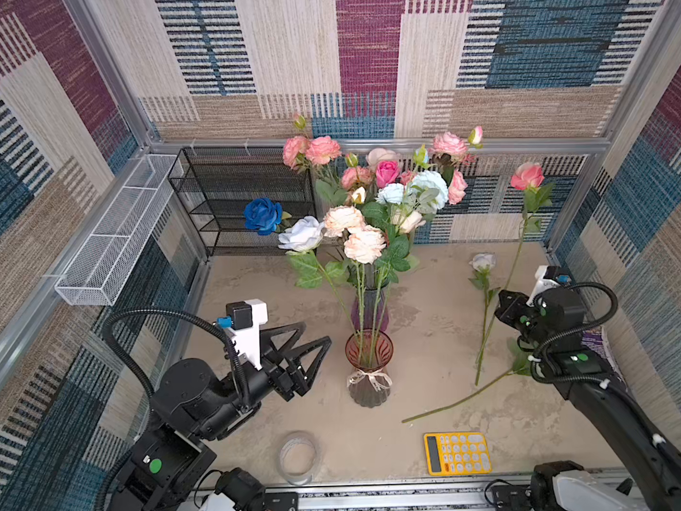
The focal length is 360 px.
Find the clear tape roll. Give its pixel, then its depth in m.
(293, 437), 0.801 m
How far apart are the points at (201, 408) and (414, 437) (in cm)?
55.6
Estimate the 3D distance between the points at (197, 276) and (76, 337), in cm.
52.7
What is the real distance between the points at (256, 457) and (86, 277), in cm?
50.9
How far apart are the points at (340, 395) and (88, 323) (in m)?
0.564
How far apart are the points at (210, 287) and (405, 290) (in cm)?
60.3
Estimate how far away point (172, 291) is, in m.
1.076
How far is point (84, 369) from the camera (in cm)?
73.2
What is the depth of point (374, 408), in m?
0.885
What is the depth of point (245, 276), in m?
1.170
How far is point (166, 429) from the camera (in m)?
0.464
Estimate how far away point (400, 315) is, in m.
1.063
